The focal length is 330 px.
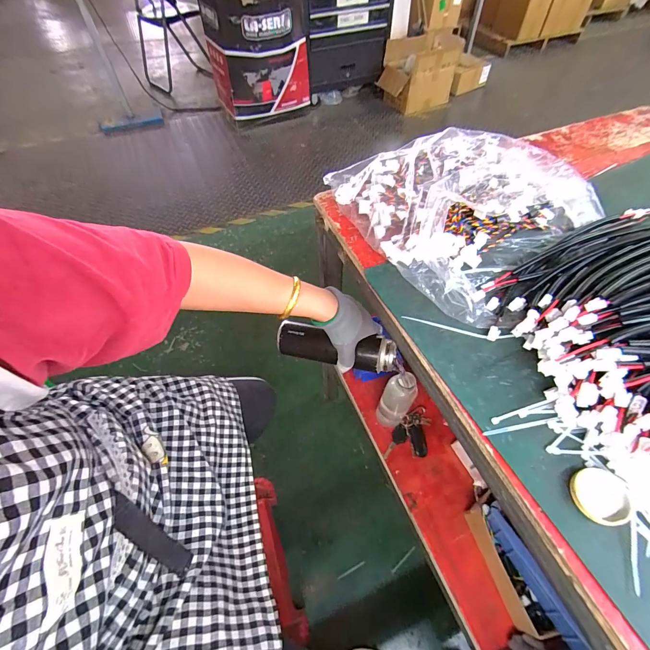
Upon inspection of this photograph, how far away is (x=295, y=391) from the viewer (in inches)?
45.27

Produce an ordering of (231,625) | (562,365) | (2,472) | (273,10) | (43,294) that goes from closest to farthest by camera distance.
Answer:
(2,472) < (43,294) < (562,365) < (231,625) < (273,10)

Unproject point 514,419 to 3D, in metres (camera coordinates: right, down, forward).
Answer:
(0.180, 0.090, 0.317)

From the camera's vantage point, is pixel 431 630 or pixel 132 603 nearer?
pixel 132 603

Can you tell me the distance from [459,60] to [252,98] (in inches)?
54.36

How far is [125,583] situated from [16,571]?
0.579ft

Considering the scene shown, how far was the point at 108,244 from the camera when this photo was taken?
280 millimetres

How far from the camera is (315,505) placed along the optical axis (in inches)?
37.94

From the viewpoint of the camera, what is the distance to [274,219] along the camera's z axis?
5.455 ft

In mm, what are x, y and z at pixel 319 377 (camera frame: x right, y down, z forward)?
(-18, 184, 1170)

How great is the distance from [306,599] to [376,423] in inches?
19.80

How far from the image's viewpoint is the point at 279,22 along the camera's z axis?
1780 mm

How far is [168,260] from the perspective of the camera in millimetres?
348

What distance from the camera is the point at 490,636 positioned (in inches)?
20.77

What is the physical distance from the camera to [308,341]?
0.573 metres

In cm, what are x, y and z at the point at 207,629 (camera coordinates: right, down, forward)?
(-13.4, 34.7, 38.0)

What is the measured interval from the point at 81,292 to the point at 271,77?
89.24 inches

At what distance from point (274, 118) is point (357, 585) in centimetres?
248.5

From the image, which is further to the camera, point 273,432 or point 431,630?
point 273,432

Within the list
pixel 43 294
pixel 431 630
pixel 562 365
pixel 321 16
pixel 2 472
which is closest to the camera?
pixel 2 472

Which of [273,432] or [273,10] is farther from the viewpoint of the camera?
[273,10]

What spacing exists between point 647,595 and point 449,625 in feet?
2.463

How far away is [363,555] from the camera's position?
34.88 inches
